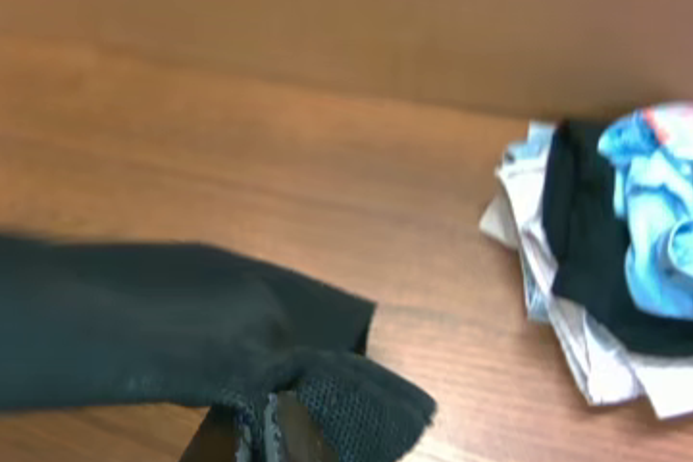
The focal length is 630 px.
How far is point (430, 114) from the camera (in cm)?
73.5
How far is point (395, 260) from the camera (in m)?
0.642
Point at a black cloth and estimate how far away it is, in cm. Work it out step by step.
Location: (590, 235)
Endpoints: (549, 155), (664, 357)
Size in the image = √((664 - 549)² + (357 - 155)²) = 232 px
Actual size ≈ 19.5 cm
Distance from the camera = focal length · actual size / size in the image = 630 · 19.5 / 232 = 53.0 cm
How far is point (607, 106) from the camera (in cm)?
66.2
